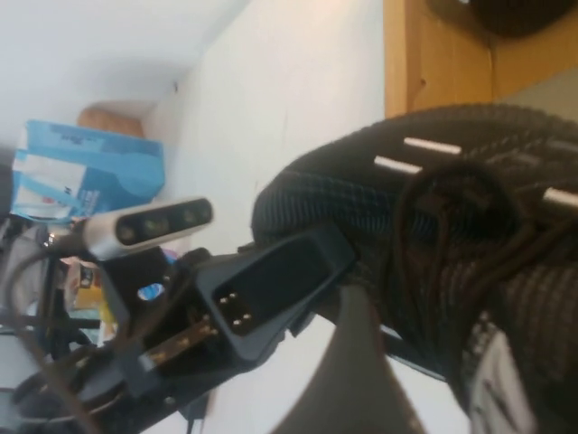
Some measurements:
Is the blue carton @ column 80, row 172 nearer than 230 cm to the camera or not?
Yes.
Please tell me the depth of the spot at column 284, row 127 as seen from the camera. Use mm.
That's 837 mm.
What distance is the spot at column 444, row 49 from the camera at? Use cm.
Maybe 46.4 cm.
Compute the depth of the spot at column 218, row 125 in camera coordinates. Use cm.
I'd estimate 106.2 cm.
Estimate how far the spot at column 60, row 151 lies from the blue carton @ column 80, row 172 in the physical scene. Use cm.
Around 5.2 cm, point to point.
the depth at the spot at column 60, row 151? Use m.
The spot at column 60, row 151 sits about 1.035 m away.
